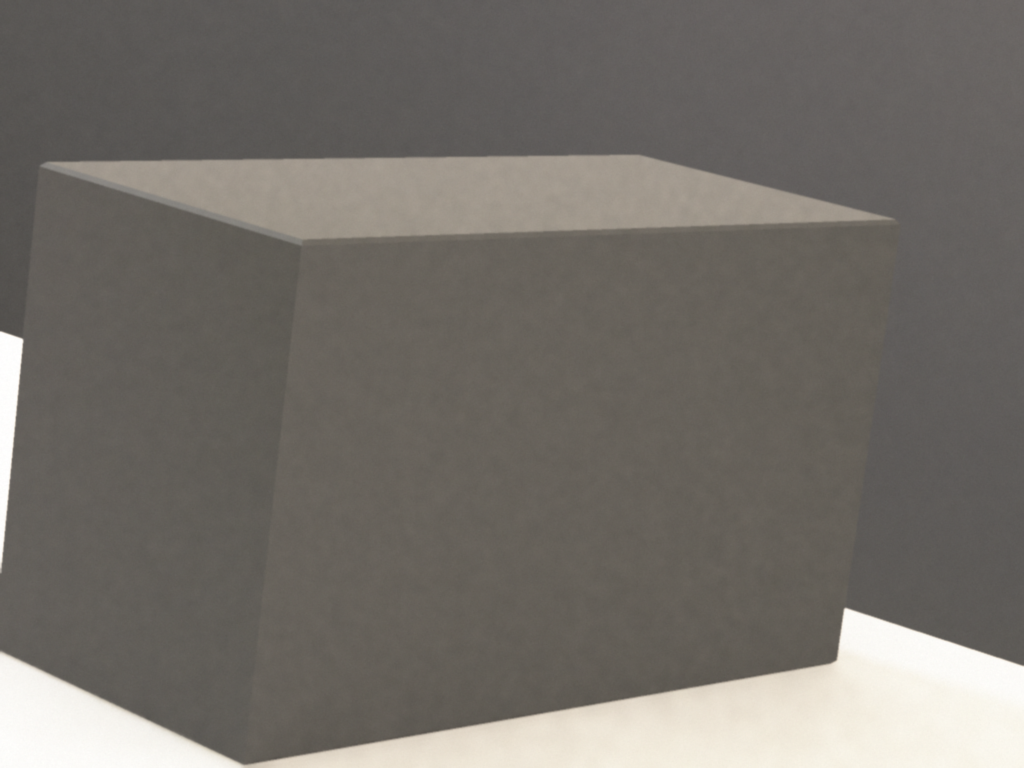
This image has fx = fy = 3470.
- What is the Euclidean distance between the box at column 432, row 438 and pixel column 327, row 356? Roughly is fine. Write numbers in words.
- three centimetres
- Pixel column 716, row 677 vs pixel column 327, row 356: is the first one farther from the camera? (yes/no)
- yes
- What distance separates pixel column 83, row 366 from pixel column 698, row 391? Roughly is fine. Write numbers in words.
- eleven centimetres
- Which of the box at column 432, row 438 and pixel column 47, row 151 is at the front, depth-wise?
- the box at column 432, row 438
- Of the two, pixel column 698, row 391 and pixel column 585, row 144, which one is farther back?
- pixel column 585, row 144
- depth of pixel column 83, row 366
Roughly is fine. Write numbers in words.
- fifty-seven centimetres
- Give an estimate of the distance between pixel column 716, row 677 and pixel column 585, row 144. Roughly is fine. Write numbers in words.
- thirty-four centimetres
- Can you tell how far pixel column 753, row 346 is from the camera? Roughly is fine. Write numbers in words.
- sixty-one centimetres
